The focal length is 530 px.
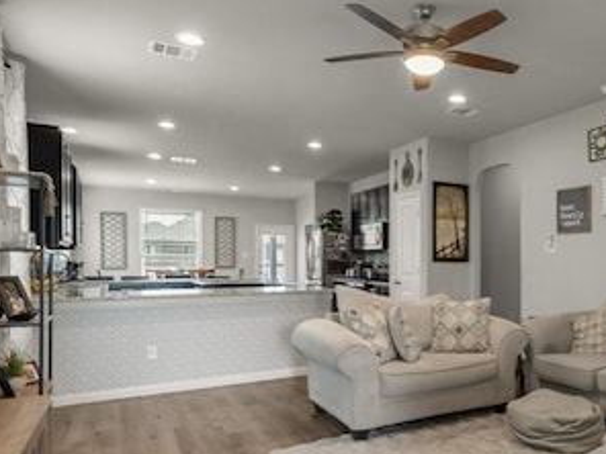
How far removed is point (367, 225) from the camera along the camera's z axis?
8.67 m

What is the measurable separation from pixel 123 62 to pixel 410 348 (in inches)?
112

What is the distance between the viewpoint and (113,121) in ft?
20.1

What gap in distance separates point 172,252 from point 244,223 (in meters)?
1.59

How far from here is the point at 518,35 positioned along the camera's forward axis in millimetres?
3133

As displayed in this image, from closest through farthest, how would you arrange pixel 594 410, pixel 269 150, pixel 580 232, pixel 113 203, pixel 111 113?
1. pixel 594 410
2. pixel 580 232
3. pixel 111 113
4. pixel 269 150
5. pixel 113 203

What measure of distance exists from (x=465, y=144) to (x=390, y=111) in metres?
1.55

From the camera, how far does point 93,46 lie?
393 centimetres

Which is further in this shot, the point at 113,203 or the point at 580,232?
the point at 113,203

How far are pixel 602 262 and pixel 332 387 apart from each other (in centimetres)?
256

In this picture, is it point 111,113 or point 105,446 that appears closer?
point 105,446

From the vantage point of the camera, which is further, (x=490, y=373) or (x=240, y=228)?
(x=240, y=228)

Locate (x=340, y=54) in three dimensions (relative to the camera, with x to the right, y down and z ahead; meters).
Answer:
(0.30, -1.17, 3.68)

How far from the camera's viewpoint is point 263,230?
1281 centimetres

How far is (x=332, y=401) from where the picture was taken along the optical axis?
12.2ft

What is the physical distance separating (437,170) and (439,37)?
3.40 meters

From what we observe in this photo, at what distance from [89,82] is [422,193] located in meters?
3.31

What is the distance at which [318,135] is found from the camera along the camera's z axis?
625 cm

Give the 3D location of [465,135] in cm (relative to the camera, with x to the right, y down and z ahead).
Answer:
(187, -104, 579)

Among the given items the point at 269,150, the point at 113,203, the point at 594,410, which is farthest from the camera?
the point at 113,203

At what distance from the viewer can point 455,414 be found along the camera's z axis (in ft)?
12.2

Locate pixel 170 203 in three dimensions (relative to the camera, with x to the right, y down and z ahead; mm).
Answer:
(-2547, -485, 12236)

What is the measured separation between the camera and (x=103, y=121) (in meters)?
6.14
